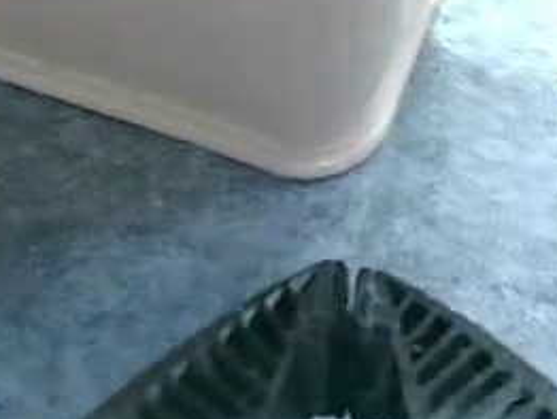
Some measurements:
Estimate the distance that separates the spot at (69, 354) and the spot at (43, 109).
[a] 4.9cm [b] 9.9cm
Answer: [a]
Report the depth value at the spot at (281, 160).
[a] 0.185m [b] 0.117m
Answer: [a]
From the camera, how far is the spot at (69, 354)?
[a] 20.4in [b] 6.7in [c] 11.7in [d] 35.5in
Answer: [b]
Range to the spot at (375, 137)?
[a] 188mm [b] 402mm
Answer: [a]
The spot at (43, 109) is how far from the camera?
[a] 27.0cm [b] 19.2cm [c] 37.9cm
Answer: [b]
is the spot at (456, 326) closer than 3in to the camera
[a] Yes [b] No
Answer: [b]
